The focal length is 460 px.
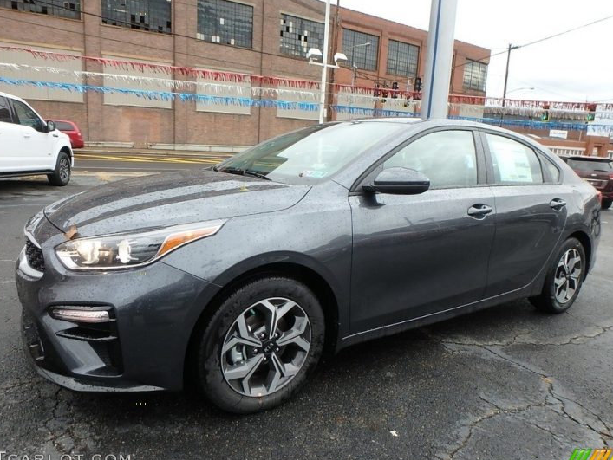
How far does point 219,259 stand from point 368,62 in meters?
48.4

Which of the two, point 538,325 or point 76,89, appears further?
point 76,89

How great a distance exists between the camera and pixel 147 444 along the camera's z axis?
212 cm

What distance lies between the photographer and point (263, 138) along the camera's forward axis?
39455mm

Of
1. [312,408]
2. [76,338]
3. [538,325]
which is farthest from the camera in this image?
[538,325]

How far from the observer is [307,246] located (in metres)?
2.35

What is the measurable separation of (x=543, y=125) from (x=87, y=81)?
1087 inches

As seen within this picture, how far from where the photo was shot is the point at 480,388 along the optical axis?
9.15 ft

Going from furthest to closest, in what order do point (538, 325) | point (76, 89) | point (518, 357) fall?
point (76, 89) > point (538, 325) > point (518, 357)

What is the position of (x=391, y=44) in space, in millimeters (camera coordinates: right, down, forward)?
(8936, -19513, 48578)

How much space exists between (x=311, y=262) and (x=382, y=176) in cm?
65

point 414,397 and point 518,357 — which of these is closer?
point 414,397

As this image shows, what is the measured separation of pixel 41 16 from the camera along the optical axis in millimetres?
28313

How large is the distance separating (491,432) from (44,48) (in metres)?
33.5

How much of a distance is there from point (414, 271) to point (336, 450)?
1.13m

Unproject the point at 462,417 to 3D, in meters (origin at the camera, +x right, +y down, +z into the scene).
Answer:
(0.84, 1.01, 2.49)

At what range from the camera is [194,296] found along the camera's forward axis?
2.06 meters

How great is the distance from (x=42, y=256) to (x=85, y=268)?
1.07 ft

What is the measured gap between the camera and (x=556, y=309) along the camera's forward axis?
4041 millimetres

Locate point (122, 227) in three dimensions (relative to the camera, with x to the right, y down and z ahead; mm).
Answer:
(-842, -12, 2127)

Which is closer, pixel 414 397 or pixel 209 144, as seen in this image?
pixel 414 397

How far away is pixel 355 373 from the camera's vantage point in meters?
2.87

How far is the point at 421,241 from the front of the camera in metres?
2.80
